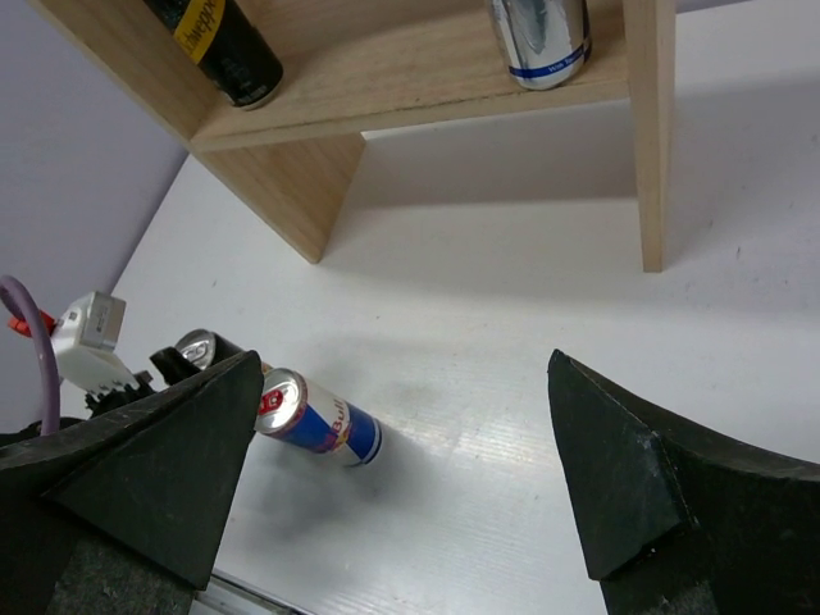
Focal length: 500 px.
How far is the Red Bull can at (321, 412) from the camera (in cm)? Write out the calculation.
Physical size ≈ 4.7 cm
Opposite edges: (307, 448), (330, 392)
Size in the image = √((330 − 307)² + (448 − 392)²) = 61 px
Depth = focal length × physical size / size in the image = 500 × 4.7 / 61 = 38.5 cm
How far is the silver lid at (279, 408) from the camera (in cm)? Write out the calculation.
Physical size ≈ 4.6 cm
Opposite edges: (275, 431), (288, 371)
Size in the image = √((288 − 275)² + (431 − 371)²) = 61 px
Depth = focal length × physical size / size in the image = 500 × 4.6 / 61 = 37.7 cm
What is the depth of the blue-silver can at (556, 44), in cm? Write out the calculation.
Physical size ≈ 5.1 cm
Opposite edges: (500, 44), (591, 44)
Size in the image = 591 − 500 = 91 px
Depth = focal length × physical size / size in the image = 500 × 5.1 / 91 = 28.0 cm
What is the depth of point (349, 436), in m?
0.43
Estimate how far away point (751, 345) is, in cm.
38.6
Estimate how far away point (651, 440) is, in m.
0.08
